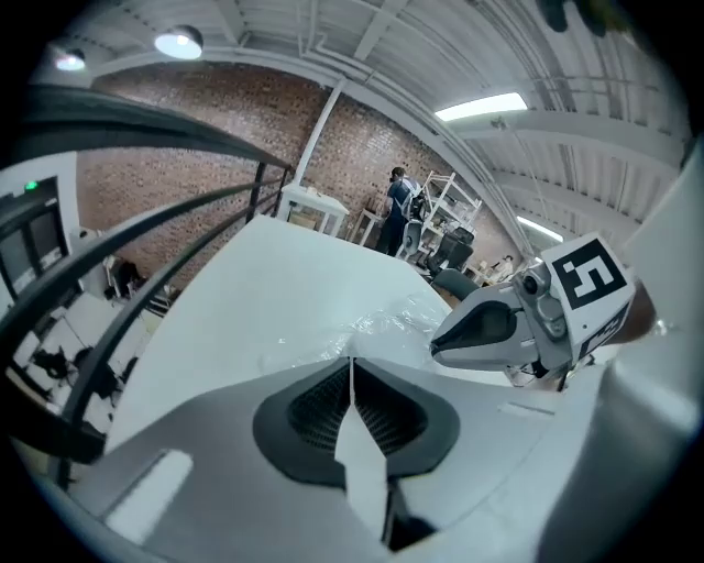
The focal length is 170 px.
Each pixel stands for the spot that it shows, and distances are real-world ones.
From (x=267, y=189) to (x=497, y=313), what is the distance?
295.5 cm

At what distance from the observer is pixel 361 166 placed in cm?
244.1

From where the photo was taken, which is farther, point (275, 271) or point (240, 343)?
point (275, 271)

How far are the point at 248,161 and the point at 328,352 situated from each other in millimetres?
3032

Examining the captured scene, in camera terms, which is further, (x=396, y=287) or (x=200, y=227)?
(x=200, y=227)

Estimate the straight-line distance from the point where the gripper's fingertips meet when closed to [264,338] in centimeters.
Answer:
12.5

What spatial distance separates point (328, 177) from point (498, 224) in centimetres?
495.4

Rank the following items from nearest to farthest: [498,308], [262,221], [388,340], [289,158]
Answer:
[498,308] < [388,340] < [262,221] < [289,158]

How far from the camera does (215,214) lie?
2.245 metres

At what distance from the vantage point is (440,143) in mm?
2362

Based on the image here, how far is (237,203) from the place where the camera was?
2.287m

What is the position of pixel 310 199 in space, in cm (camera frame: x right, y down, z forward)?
(-33.0, -65.6, 128.5)

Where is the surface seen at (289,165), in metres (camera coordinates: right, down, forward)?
(-0.882, -1.647, 2.066)

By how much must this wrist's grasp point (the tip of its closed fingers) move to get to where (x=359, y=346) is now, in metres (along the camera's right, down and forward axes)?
(0.005, 0.046, 0.118)

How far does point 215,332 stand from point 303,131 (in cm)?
296.8

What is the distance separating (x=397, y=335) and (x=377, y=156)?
3.033 meters

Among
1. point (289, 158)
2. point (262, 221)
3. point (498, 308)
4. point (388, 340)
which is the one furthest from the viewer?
point (289, 158)

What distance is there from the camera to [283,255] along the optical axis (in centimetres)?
33.3

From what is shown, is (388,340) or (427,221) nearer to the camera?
(388,340)

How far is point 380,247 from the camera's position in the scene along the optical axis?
8.236 ft

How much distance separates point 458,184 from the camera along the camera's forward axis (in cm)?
294.4

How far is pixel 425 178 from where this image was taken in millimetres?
2750

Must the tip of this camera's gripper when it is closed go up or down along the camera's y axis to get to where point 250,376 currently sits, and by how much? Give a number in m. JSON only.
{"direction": "down", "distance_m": 0.042}

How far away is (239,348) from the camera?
0.484ft

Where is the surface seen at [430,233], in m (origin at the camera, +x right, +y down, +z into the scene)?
(1.748, -0.973, 3.343)

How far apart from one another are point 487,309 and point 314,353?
0.660 ft

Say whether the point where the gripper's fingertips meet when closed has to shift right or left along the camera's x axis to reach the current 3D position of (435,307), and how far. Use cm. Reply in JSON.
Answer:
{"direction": "right", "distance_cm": 23.8}
